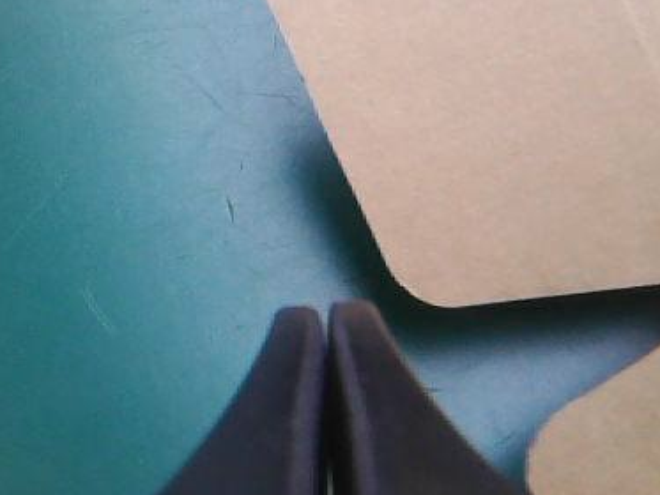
(1) Estimate how far from the lens point [48, 190] is.
a. 6.0 inches b. 12.1 inches
Solution: b. 12.1 inches
(2) Tell me the distance from the viewpoint to point [176, 281].
a. 11.7 inches b. 18.4 inches
Solution: a. 11.7 inches
(3) how far away is point [165, 287] from the camera in this shot
a. 11.7 inches b. 19.4 inches
Solution: a. 11.7 inches
(4) please estimate depth for point [501, 456]
a. 11.1 inches b. 7.8 inches
Solution: a. 11.1 inches
(5) Could you work out the distance between point [165, 287] and point [48, 190]?
a. 2.2 inches b. 1.5 inches
Solution: a. 2.2 inches
